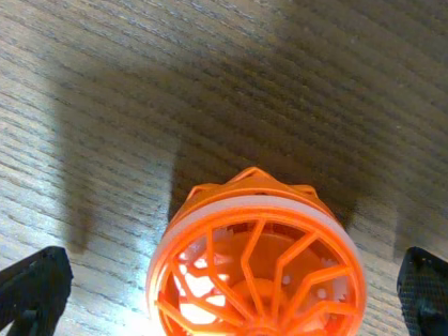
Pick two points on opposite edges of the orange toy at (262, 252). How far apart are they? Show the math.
Real span ≈ 4.5 cm
Endpoints: (155, 252), (357, 252)
Span in the image = 357 - 155 = 202 px
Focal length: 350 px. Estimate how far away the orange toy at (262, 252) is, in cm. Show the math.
Depth = focal length · real span / span in the image = 350 · 4.5 / 202 = 7.8 cm
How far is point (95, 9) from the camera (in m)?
0.085
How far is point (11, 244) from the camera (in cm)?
10.2
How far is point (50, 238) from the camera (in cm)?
10.1
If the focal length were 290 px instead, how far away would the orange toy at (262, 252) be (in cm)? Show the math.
Depth = focal length · real span / span in the image = 290 · 4.5 / 202 = 6.5 cm
